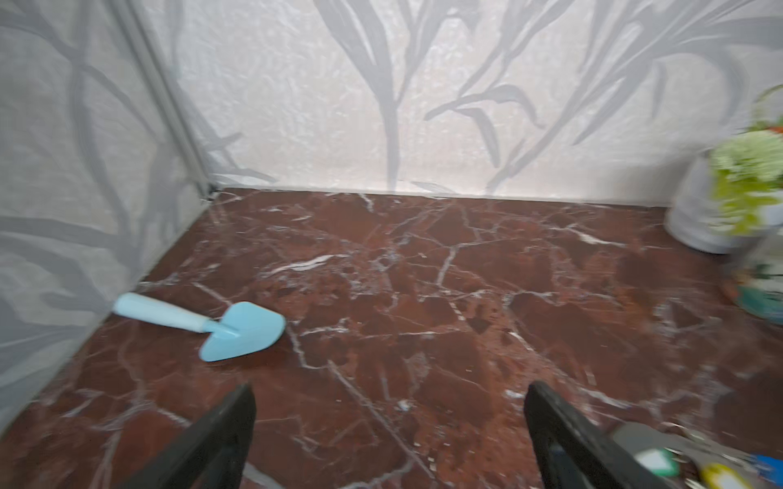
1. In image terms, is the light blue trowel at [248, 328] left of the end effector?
yes
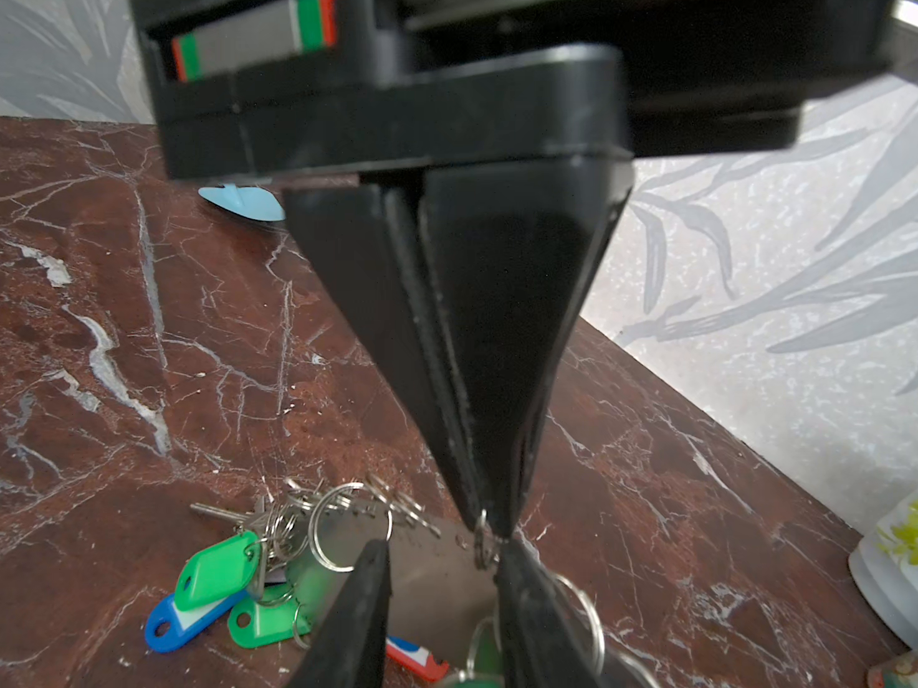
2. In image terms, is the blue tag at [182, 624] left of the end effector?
yes
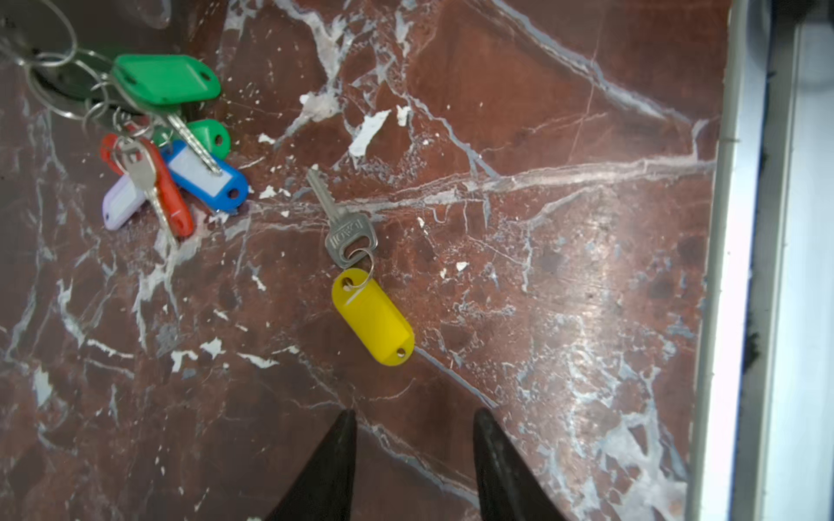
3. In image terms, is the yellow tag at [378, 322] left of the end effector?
yes
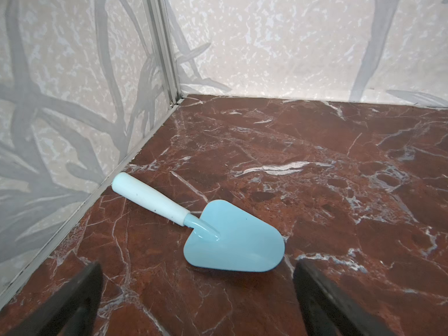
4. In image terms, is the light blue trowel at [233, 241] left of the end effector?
no
